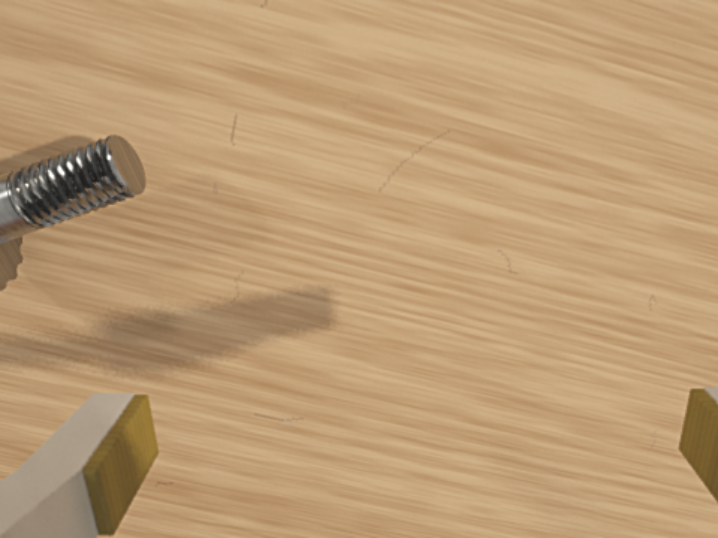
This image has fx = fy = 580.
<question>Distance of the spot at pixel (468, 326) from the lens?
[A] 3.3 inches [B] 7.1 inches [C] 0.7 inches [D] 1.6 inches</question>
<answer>[B]</answer>
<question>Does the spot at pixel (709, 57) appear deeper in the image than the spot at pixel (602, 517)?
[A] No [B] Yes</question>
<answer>[A]</answer>
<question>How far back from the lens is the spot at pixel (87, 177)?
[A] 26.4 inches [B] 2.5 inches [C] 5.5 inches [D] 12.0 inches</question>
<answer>[C]</answer>
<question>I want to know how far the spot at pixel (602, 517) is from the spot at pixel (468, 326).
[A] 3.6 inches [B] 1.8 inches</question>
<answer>[A]</answer>
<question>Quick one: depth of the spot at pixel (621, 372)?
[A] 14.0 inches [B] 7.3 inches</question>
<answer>[B]</answer>
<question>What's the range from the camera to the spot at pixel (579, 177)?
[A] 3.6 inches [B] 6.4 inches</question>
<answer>[B]</answer>
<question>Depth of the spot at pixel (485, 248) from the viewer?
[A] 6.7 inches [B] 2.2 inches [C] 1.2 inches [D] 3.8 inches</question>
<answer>[A]</answer>
